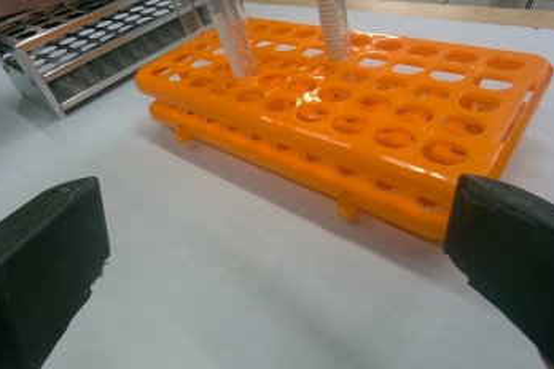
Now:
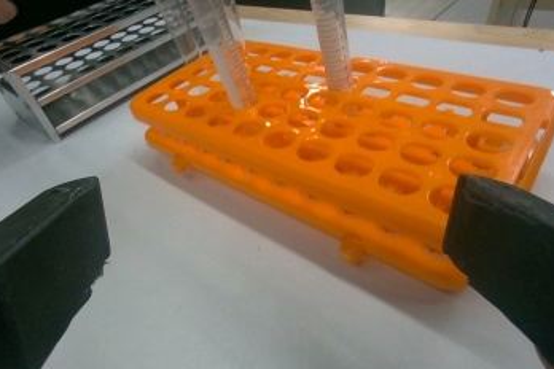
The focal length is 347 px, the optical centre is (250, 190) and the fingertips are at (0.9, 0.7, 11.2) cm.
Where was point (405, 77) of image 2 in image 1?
[400, 47]
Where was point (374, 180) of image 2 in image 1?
[371, 137]
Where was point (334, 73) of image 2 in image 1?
[332, 43]
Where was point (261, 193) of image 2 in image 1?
[262, 158]
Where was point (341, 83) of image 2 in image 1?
[339, 54]
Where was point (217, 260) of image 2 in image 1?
[218, 221]
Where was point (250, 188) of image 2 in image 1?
[252, 154]
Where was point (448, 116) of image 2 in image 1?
[441, 81]
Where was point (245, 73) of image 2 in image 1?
[248, 47]
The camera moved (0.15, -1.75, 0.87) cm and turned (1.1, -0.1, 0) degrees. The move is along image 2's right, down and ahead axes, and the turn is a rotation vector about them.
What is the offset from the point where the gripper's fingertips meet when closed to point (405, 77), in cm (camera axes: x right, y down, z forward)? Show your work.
Same point in image 1: (400, 47)
Lens distortion: small
Without the rotation = (400, 47) rotated by (-1.1, 0.1, 0) degrees = (400, 55)
Parallax in y = 55 - 77 = -22 px
Pixels from centre = 55 - 190 = -135 px
Depth = (focal length * move down - pixels from centre * move ahead) / parallax = (347 * (-1.75) - (-135) * 0.87) / (-22) = (-607.25 - (-117.45)) / (-22) = -489.8 / (-22) = 22.3 cm
Right of the camera = (x - centre x) * depth / focal length = (405 - 250) * 22.3 / 347 = 10.0 cm
Down from the camera = (y - centre y) * depth / focal length = (77 - 190) * 22.3 / 347 = -7.3 cm
From the fingertips = (right, down, depth) - fingertips = (10.0, -7.3, 22.3) - (0.9, 0.7, 11.2) = (9.1, -8.0, 11.1) cm
Would the fingertips close on that exact spot? no
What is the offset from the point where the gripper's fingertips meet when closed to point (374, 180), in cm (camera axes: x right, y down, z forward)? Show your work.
Same point in image 1: (371, 137)
Lens distortion: small
Without the rotation = (371, 137) rotated by (-1.1, 0.1, 0) degrees = (371, 144)
Parallax in y = 144 - 180 = -36 px
Pixels from centre = 144 - 190 = -46 px
Depth = (focal length * move down - pixels from centre * move ahead) / parallax = (347 * (-1.75) - (-46) * 0.87) / (-36) = (-607.25 - (-40.02)) / (-36) = -567.23 / (-36) = 15.8 cm
Right of the camera = (x - centre x) * depth / focal length = (374 - 250) * 15.8 / 347 = 5.6 cm
Down from the camera = (y - centre y) * depth / focal length = (180 - 190) * 15.8 / 347 = -0.5 cm
From the fingertips = (right, down, depth) - fingertips = (5.6, -0.5, 15.8) - (0.9, 0.7, 11.2) = (4.7, -1.2, 4.6) cm
Would the fingertips close on that exact spot? no
